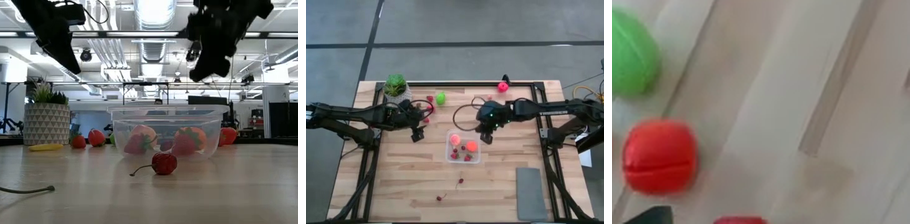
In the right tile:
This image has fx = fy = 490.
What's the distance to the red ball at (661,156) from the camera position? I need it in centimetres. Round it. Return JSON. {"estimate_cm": 27}
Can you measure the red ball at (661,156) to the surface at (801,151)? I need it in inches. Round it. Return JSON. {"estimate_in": 3}
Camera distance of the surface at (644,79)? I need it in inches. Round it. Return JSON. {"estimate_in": 12}
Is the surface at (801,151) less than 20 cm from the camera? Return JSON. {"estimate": false}
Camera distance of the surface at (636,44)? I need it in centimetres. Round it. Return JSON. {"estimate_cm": 30}
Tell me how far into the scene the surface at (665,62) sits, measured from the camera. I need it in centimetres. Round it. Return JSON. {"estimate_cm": 34}
